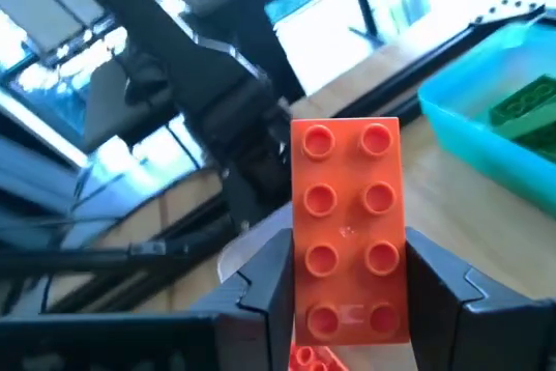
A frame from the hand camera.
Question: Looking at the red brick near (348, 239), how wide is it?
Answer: Approximately 2.9 cm.

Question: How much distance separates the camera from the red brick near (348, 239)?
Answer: It's about 9.0 cm away.

